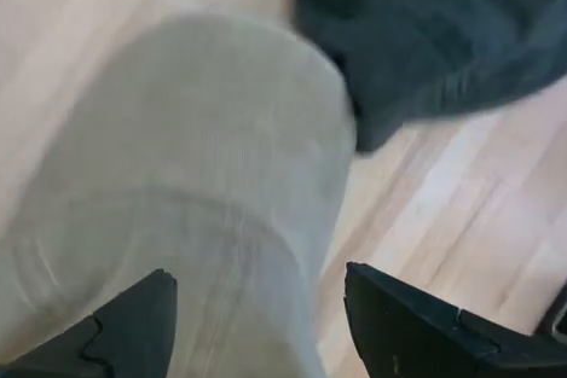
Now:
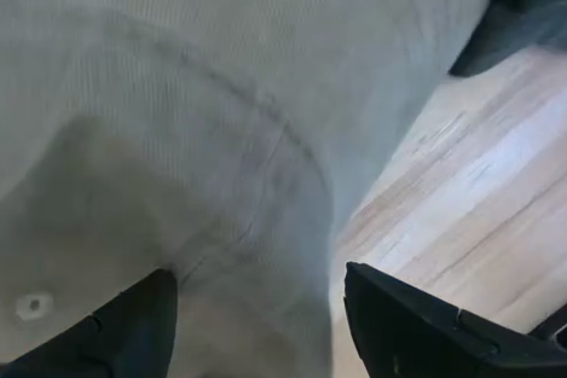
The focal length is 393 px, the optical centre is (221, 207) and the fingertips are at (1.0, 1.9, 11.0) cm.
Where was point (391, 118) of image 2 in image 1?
[318, 198]
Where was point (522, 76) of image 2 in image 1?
[416, 141]
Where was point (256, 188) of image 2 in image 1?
[234, 254]
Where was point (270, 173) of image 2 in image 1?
[242, 244]
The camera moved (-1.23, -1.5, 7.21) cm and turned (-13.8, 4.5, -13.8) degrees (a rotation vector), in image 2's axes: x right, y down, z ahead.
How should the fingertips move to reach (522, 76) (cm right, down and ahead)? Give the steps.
Same point in image 1: (416, 141)
Lens distortion: small
Without the rotation = (416, 141) rotated by (13.8, -4.5, 13.8) degrees = (410, 91)
Disparity in x = 410 - 522 = -112 px
Pixels from centre = 410 - 221 = 189 px
Depth = (focal length * move right - pixels from centre * move ahead) / disparity = (393 * (-1.23) - 189 * 7.21) / (-112) = (-483.39 - 1362.69) / (-112) = -1846.08 / (-112) = 16.5 cm
Right of the camera = (x - centre x) * depth / focal length = (522 - 221) * 16.5 / 393 = 12.6 cm
Down from the camera = (y - centre y) * depth / focal length = (76 - 207) * 16.5 / 393 = -5.5 cm
From the fingertips = (right, down, depth) - fingertips = (12.6, -5.5, 16.5) - (1.0, 1.9, 11.0) = (11.6, -7.4, 5.5) cm
Would the fingertips close on that exact spot? no
